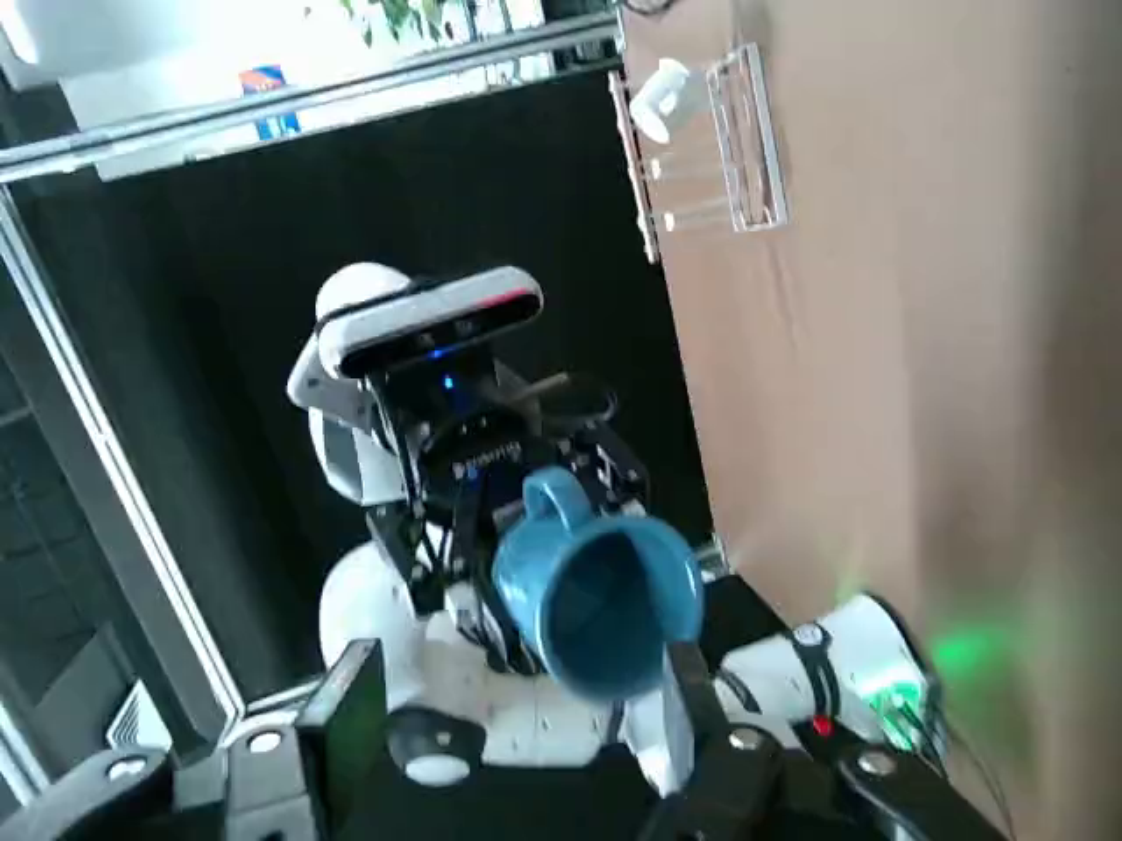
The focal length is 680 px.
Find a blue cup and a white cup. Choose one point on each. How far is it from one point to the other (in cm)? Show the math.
Blue cup: pixel (574, 600), depth ≈ 24.0 cm
White cup: pixel (668, 100), depth ≈ 90.9 cm
Offset in the image plane ≈ 51.6 cm
Depth offset = 90.9 - 24.0 = 66.9 cm
Total distance = √(offset in the image plane² + depth offset²) = √(51.6² + 66.9²) = 84.5 cm
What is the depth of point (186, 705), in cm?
148.0
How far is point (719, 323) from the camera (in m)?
1.21
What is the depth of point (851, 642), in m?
0.92
